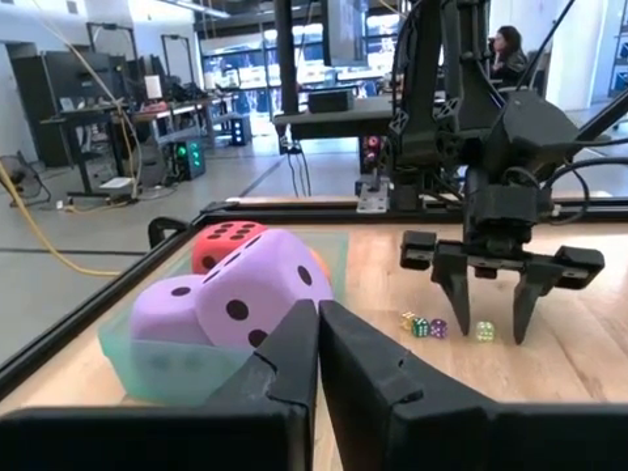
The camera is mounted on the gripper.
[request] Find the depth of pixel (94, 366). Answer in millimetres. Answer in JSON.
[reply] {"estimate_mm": 400}
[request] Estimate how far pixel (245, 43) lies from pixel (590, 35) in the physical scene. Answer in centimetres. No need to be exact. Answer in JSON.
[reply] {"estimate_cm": 365}
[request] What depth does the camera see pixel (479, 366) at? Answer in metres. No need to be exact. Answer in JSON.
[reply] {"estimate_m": 0.38}
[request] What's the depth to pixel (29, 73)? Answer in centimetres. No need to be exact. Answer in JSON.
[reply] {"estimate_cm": 456}
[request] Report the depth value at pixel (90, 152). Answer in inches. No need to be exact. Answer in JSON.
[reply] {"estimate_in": 168}
